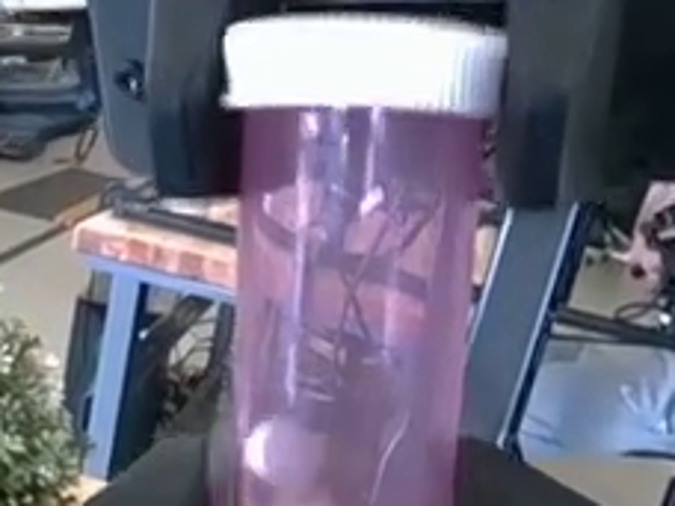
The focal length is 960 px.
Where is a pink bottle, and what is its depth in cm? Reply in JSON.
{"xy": [362, 90], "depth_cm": 8.9}
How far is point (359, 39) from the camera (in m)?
0.089
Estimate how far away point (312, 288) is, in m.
0.095
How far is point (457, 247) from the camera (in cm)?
9.7
